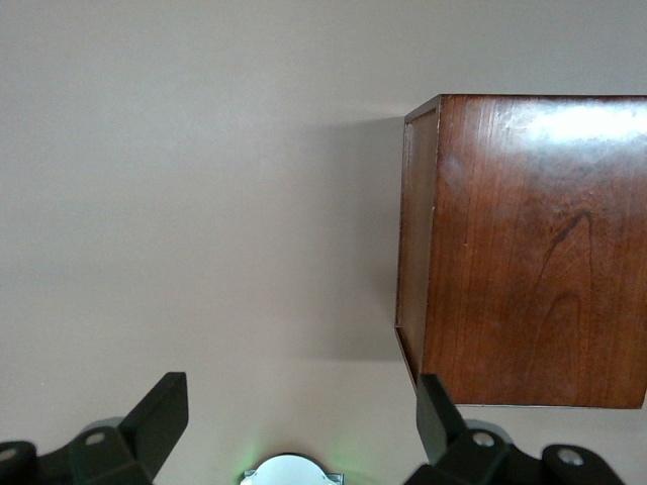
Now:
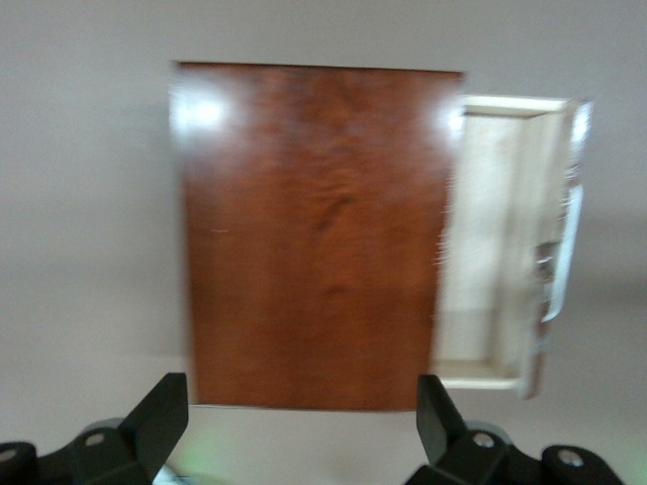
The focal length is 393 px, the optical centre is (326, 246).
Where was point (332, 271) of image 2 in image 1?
[563, 279]
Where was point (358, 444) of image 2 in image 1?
hidden
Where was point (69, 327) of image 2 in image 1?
[235, 333]
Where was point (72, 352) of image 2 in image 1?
[236, 356]
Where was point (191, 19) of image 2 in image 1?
[372, 47]
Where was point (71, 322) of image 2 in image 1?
[238, 328]
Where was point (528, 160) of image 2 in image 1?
out of view
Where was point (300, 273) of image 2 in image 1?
[534, 281]
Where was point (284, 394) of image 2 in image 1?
[506, 392]
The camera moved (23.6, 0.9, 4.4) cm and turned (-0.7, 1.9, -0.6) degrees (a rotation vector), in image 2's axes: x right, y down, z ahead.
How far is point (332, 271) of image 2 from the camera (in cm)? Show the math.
Match in image 1: (563, 279)
Lens distortion: small
With the camera's turn undone = (563, 279) rotated by (0.7, -1.9, 0.6) degrees = (545, 276)
Disparity in x = 545 − 332 = 213 px
Pixels from centre = 545 − 326 = 219 px
Depth = (focal length × move right − pixels from centre × move ahead) ÷ disparity = (393 × 23.6 − 219 × 4.4) ÷ 213 = (9274.8 − 963.6) ÷ 213 = 8311.2 ÷ 213 = 39.0 cm
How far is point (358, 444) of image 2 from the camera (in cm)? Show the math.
Match in image 1: hidden, so can't triangulate
Depth ≈ 67.5 cm
